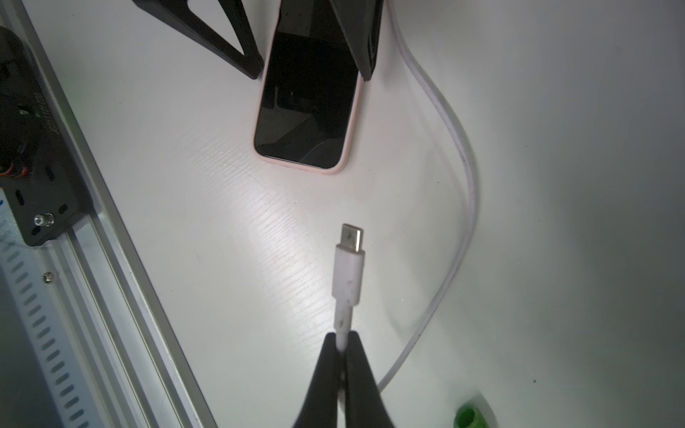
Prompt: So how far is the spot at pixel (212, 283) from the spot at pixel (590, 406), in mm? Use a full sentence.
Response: The spot at pixel (212, 283) and the spot at pixel (590, 406) sit about 282 mm from each other.

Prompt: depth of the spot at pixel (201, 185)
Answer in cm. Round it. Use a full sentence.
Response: The z-distance from the camera to the spot at pixel (201, 185) is 21 cm.

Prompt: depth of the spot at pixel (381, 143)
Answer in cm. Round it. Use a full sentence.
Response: From the lens, the spot at pixel (381, 143) is about 18 cm away.

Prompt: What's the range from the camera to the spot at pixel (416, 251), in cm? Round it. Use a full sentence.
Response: Along the camera's viewing axis, the spot at pixel (416, 251) is 18 cm out.

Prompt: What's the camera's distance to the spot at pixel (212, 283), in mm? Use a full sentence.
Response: The camera sees the spot at pixel (212, 283) at a depth of 203 mm.

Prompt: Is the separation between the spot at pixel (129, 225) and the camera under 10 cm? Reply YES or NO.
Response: NO.

